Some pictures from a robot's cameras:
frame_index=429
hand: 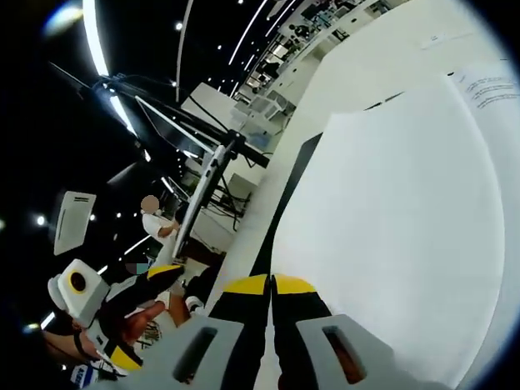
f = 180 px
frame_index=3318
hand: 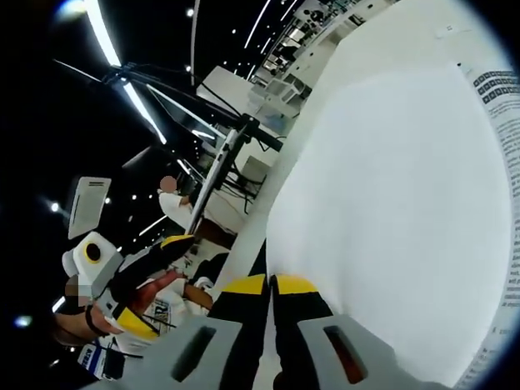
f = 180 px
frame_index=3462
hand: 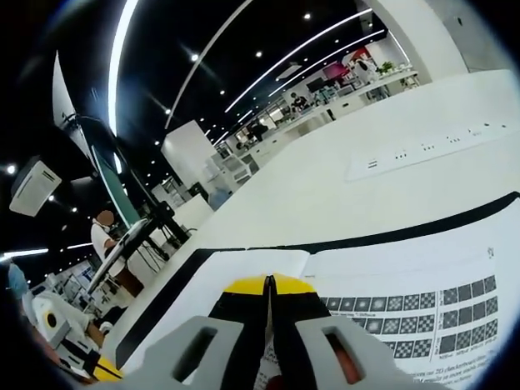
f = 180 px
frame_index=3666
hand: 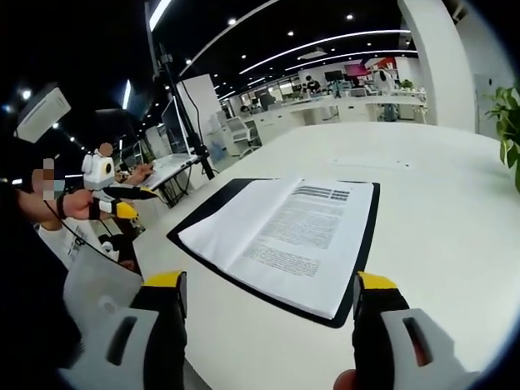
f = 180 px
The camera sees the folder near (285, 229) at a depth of 31.2 cm.
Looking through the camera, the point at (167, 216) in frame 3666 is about 57.4 cm away.
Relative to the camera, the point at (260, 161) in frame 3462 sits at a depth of 280.2 cm.
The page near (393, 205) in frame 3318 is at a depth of 10.4 cm.
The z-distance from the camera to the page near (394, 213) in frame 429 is 10.3 cm.
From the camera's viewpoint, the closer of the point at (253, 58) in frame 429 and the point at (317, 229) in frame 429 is the point at (317, 229) in frame 429.
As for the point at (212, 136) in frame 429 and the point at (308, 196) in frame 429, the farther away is the point at (212, 136) in frame 429.
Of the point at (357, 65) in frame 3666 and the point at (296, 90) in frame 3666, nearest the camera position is the point at (357, 65) in frame 3666.
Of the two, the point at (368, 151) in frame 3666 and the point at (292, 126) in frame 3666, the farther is the point at (292, 126) in frame 3666.
